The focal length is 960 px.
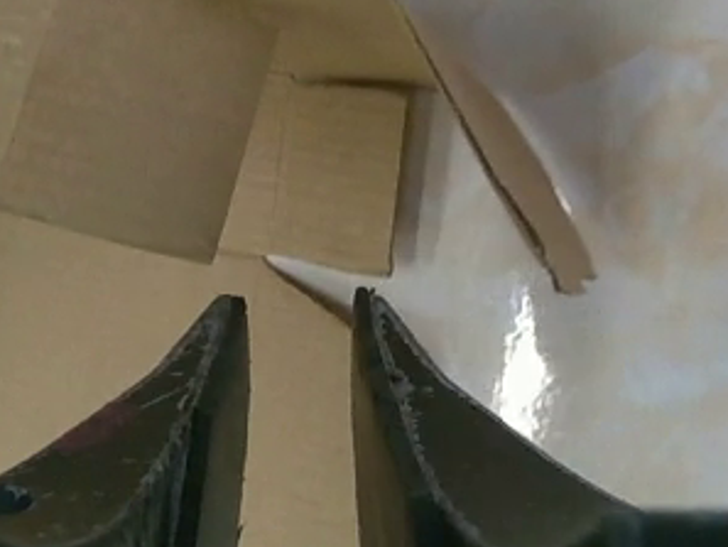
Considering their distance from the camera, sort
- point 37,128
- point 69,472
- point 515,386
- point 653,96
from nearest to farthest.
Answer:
point 69,472, point 37,128, point 653,96, point 515,386

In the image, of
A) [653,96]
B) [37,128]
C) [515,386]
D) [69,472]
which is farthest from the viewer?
[515,386]

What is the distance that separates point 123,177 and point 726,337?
5.39 inches

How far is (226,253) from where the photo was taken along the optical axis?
26.1cm

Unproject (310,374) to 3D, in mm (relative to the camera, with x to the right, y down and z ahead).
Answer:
(-14, 26, 255)

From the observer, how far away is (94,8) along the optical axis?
162 millimetres

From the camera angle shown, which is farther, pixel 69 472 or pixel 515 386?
pixel 515 386

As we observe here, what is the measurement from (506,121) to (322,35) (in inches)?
2.27

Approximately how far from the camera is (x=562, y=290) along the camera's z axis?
0.747ft

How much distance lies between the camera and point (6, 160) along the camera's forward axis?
0.16 meters

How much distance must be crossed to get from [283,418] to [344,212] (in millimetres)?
58

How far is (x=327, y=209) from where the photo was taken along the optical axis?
0.25 m

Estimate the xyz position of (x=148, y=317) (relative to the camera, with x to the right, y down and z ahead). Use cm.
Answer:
(-6.1, 1.2, 27.3)

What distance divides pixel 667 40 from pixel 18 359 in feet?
0.68

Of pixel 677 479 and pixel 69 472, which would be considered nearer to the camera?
pixel 69 472

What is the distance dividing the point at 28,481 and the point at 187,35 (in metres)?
0.10

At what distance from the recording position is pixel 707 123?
0.698 ft

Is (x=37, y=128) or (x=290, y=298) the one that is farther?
(x=290, y=298)

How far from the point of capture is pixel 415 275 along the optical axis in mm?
243

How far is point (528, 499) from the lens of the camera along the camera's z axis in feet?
0.26

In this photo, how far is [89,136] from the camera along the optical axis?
0.523ft

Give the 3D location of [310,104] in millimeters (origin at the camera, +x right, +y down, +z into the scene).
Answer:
(-14, -44, 247)

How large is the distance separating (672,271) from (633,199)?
0.02 m
